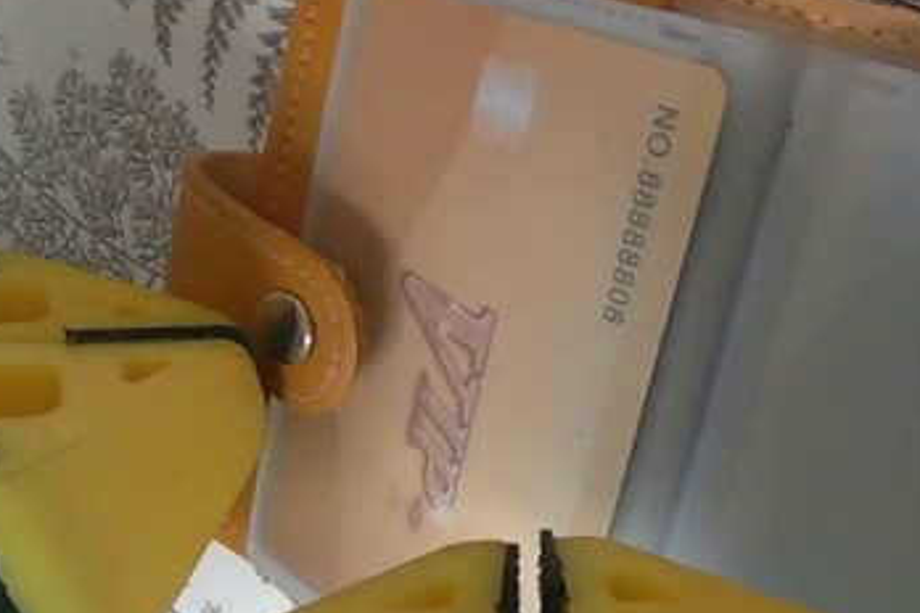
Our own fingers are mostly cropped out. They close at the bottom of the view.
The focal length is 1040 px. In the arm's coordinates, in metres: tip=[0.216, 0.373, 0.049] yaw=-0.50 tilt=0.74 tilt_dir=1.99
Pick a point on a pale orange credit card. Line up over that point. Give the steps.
Pale orange credit card: pixel (490, 270)
Where the gripper would land: (657, 514)
Gap right in the picture ≈ -0.022 m
Gap up in the picture ≈ 0.026 m
Picture right, in the arm's axes = (cos(yaw), sin(yaw)) = (cos(-0.50), sin(-0.50)) = (0.878, -0.479)
Picture up, in the arm's axes = (-sin(yaw), cos(yaw)) = (0.479, 0.878)
Move = gap right × picture right + gap up × picture up = -0.022 × (0.878, -0.479) + 0.026 × (0.479, 0.878) = (-0.007, 0.033) m
Goal = tip + move = (0.216, 0.373) + (-0.007, 0.033) = (0.209, 0.406) m
Distance to move = √((-0.007)² + 0.033²) = 0.034 m
Lined up already (within 0.02 m)? 0.034 ≥ 0.02, so no
